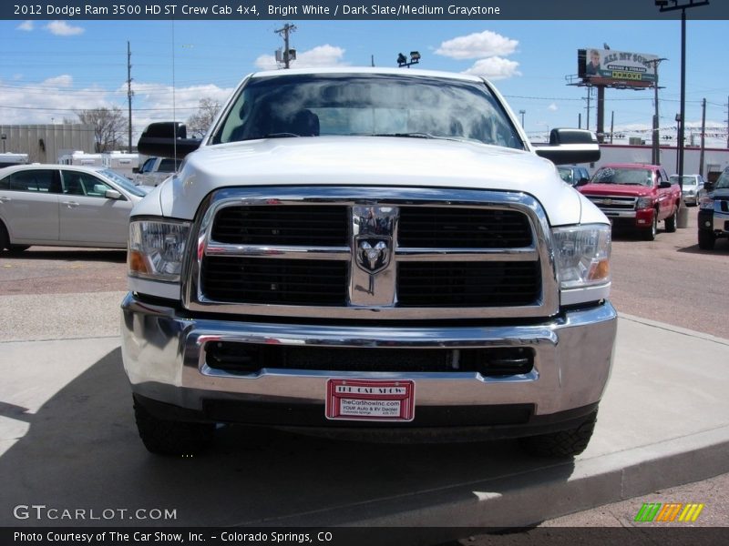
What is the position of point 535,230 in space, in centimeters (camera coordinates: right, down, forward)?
(67, -17, 296)

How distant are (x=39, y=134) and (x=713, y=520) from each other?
256 ft

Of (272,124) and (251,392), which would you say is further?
(272,124)

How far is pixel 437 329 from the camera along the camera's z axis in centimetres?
287

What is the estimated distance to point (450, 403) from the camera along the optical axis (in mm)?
2848

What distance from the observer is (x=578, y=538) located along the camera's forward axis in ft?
10.6

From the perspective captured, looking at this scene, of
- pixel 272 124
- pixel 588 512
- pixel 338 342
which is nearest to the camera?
pixel 338 342

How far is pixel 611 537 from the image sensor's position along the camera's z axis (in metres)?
3.28

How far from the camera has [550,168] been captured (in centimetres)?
355

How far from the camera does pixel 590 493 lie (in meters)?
3.53

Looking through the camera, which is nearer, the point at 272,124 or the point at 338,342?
the point at 338,342

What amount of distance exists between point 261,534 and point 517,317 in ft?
4.35

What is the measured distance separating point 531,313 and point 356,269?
28.0 inches

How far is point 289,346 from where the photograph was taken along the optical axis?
111 inches

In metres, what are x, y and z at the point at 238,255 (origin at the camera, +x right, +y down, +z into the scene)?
(-0.49, -0.07, 2.90)

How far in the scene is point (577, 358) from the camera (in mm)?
2971

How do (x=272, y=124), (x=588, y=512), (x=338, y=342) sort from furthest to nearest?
(x=272, y=124) > (x=588, y=512) > (x=338, y=342)

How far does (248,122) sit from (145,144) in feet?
2.45

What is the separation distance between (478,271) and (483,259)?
7cm

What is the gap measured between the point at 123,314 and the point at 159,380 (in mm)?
361

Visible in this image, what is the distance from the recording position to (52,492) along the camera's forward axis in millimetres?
3271

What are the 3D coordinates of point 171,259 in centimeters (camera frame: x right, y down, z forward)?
(-78, -5, 305)

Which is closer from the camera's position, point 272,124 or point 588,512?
point 588,512
